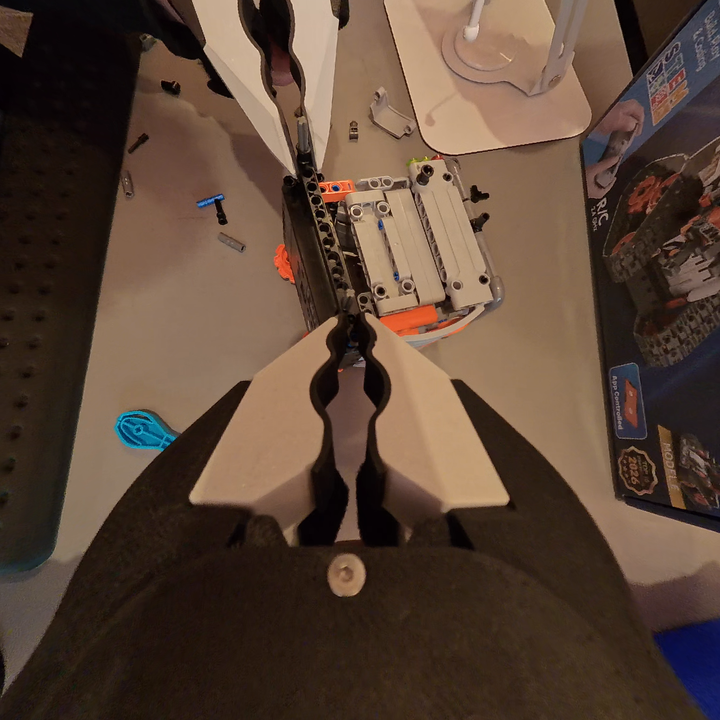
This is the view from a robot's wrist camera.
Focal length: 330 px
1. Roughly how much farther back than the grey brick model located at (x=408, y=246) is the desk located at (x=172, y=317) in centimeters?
8.5
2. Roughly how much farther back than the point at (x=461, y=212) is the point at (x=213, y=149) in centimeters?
11.4
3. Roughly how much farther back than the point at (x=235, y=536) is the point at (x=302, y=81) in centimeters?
9.0
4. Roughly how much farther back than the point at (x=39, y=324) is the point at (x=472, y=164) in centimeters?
6.6
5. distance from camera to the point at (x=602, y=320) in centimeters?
27.0
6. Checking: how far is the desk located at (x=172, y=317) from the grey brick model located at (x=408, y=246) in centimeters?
20.3
